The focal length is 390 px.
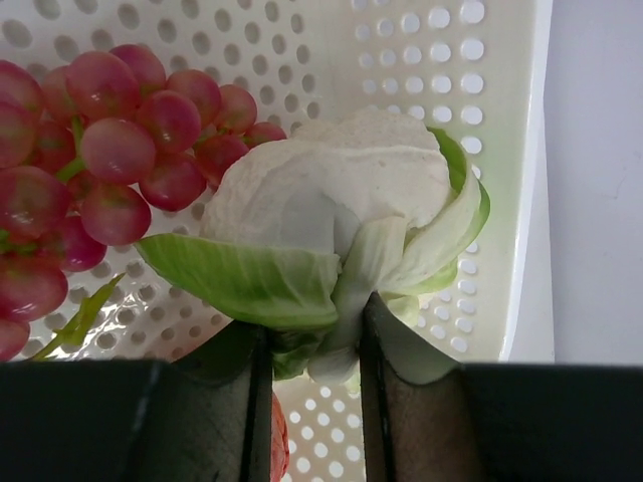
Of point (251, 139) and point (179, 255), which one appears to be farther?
point (251, 139)

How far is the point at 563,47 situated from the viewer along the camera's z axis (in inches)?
10.32

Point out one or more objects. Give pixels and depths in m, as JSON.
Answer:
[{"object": "white-and-green vegetable", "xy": [332, 192], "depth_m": 0.103}, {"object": "basket wall", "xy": [482, 60], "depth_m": 0.132}]

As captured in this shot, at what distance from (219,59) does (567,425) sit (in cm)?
15.4

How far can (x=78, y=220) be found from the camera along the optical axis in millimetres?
111

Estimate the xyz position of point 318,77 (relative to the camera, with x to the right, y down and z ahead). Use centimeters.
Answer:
(-0.3, -7.4, 17.3)

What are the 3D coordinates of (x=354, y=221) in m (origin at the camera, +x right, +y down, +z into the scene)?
(0.008, -0.006, 0.105)

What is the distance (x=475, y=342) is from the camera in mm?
187

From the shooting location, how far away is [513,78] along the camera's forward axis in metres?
0.128

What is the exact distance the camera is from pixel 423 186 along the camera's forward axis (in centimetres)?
11.3

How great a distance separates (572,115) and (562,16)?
0.071 m

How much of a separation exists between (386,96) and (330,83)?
0.028 meters

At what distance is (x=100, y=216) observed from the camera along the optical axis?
0.354 ft

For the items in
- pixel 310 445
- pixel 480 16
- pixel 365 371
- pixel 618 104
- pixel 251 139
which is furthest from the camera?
pixel 618 104

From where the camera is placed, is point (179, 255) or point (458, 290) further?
point (458, 290)

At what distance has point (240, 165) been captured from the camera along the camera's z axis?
0.353ft

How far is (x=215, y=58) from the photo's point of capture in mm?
145

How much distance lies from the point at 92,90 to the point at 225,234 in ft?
0.174
